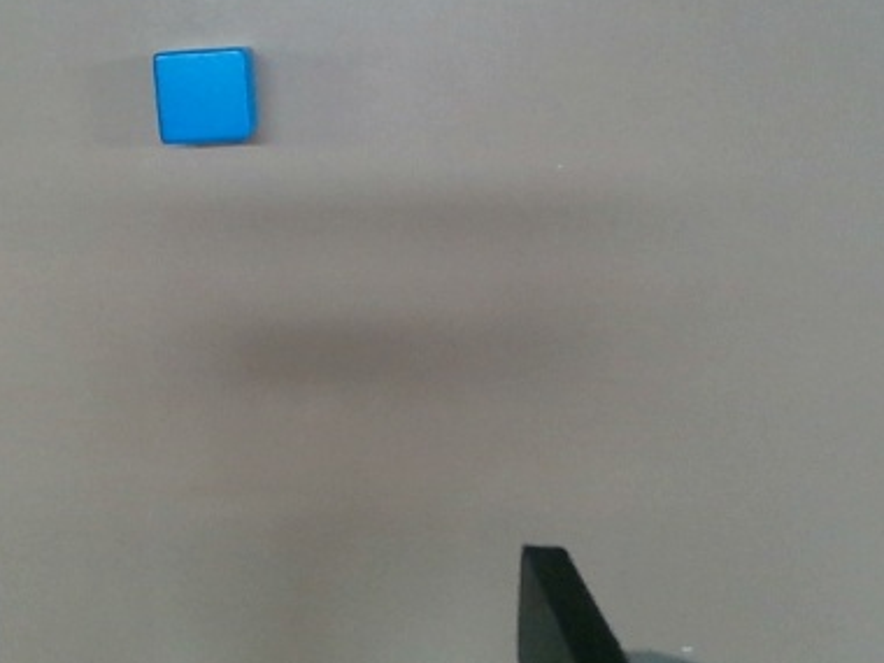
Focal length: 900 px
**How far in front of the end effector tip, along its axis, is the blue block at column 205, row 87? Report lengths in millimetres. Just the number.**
341

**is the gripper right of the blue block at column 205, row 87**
Yep.

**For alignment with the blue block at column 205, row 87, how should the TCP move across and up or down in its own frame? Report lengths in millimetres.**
left 49, up 102

